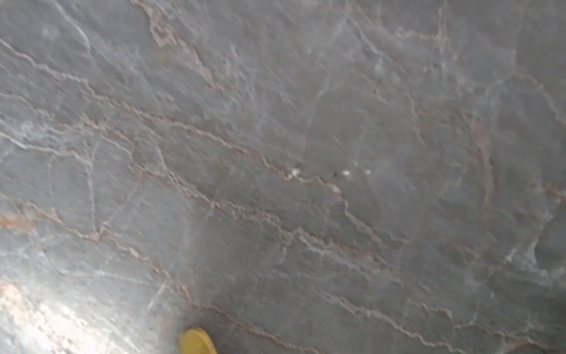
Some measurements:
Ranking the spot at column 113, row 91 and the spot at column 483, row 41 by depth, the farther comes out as the spot at column 483, row 41.
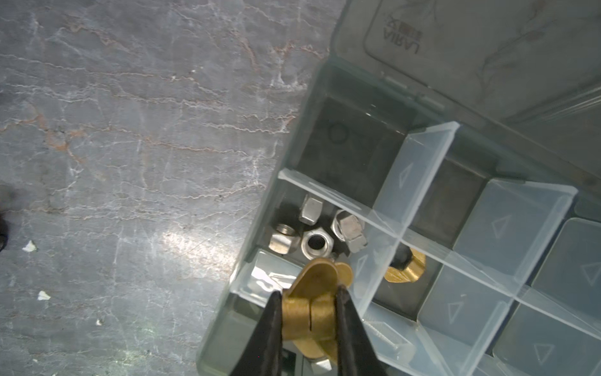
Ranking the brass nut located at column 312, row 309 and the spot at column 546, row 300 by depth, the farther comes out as the spot at column 546, row 300.
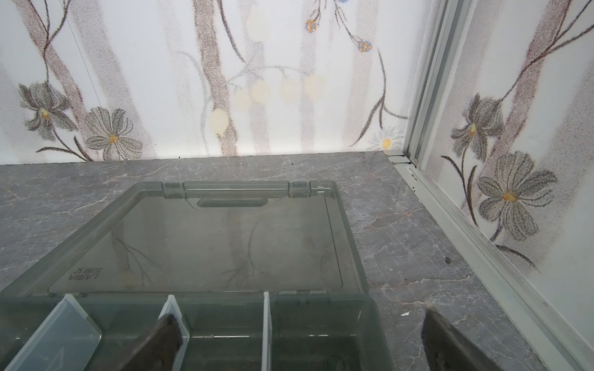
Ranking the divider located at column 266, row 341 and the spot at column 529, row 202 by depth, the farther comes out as the spot at column 529, row 202.
